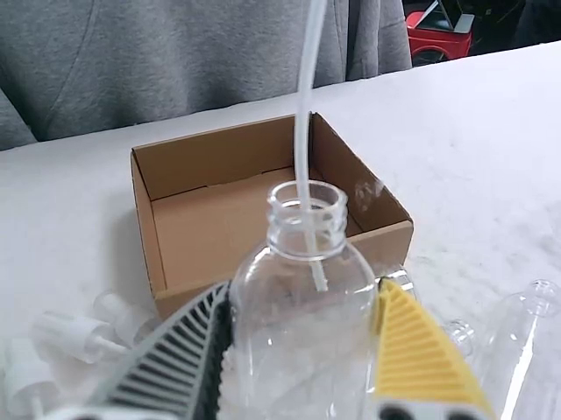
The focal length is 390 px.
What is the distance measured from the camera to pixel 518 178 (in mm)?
408

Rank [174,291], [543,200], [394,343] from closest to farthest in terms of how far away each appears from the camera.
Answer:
[394,343]
[174,291]
[543,200]

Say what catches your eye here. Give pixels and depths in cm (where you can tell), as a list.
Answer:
- brown cardboard box [220,167]: 41.0 cm
- clear plastic bottle [298,283]

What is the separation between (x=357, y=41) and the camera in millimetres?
592

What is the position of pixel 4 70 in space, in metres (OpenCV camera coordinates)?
(-0.324, -0.166, 0.462)

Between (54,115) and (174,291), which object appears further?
(54,115)

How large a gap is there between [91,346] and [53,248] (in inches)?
4.95

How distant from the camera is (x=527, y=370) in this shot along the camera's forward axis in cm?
26.1

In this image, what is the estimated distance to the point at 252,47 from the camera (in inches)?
20.67

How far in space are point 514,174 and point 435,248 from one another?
0.143m

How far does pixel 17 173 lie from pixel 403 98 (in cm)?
49.8

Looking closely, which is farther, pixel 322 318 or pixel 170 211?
pixel 170 211

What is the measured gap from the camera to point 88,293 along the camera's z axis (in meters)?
0.324

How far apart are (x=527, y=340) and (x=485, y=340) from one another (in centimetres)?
2.8

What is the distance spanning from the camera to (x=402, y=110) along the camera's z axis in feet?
1.726

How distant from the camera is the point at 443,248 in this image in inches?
13.75

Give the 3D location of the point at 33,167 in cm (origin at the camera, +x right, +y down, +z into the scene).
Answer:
(-29.5, -5.2, 47.2)

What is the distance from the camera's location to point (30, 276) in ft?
1.125
